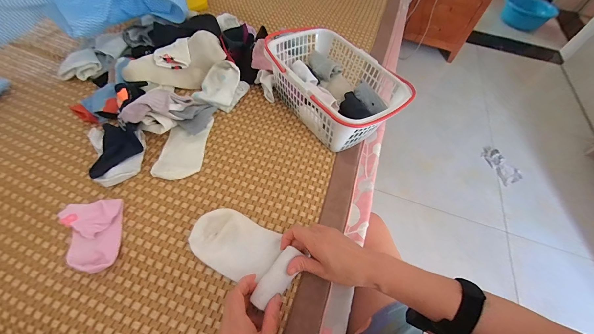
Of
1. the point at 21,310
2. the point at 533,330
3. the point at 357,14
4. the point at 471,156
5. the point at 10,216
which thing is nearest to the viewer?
the point at 533,330

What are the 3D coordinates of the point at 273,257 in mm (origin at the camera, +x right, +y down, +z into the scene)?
(-35, 134, 372)

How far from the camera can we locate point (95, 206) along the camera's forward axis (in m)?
0.38

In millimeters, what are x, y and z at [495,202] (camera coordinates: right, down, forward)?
(903, 161, 1138)

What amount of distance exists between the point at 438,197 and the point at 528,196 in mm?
405

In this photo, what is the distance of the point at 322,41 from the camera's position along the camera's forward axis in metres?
0.58

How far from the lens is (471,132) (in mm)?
1402

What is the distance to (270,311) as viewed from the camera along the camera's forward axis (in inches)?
12.49

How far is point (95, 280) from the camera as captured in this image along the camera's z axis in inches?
14.25

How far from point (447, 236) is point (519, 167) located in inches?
26.25

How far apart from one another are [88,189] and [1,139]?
221 millimetres

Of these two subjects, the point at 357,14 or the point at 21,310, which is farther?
the point at 357,14

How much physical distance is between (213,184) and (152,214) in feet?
0.34

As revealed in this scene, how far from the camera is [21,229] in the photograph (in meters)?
0.39

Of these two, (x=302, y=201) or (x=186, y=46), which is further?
(x=186, y=46)

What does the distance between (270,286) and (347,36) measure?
2.494 feet

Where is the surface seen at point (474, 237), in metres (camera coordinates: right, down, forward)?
(0.732, 0.292, 1.031)

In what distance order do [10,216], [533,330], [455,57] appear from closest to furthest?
[533,330]
[10,216]
[455,57]

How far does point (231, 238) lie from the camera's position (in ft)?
1.23

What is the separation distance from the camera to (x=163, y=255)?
0.37 meters

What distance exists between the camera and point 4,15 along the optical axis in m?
0.50

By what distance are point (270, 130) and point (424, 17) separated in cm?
170.7

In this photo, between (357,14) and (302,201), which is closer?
(302,201)
